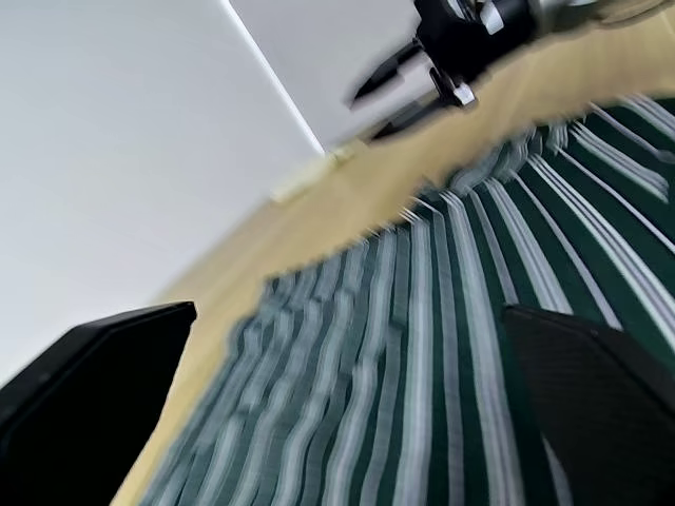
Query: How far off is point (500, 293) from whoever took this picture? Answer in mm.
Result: 206
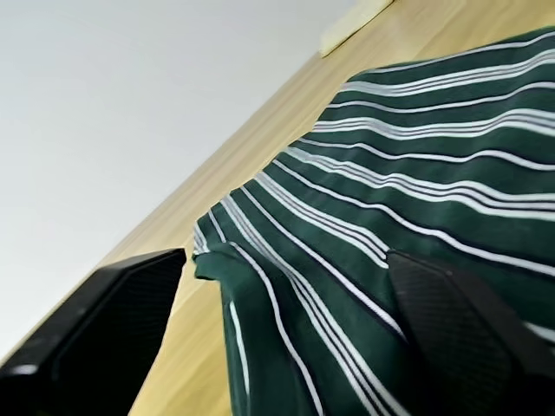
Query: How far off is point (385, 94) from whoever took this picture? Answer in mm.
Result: 208
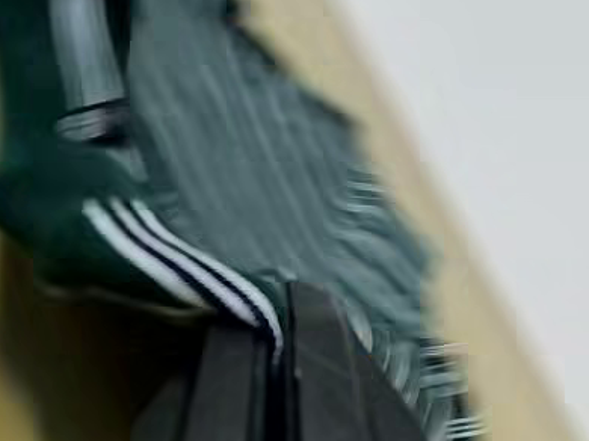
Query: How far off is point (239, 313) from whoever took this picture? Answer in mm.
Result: 71
